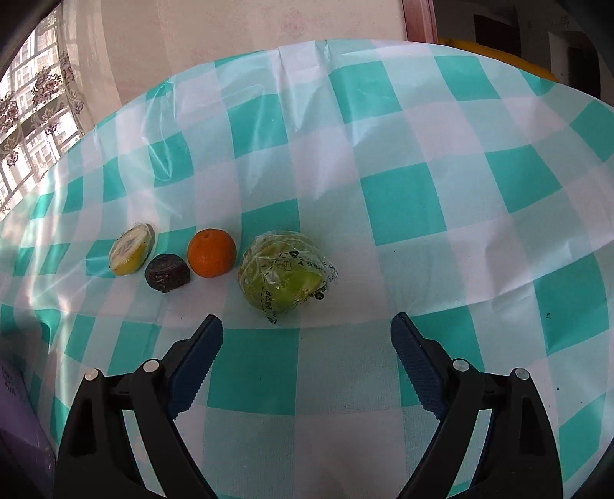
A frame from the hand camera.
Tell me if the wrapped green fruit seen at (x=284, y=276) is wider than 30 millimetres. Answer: Yes.
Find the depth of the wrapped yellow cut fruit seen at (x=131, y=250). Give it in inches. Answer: I'd estimate 7.7 inches.
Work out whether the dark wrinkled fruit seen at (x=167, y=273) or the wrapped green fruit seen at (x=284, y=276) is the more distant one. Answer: The dark wrinkled fruit lies farther out.
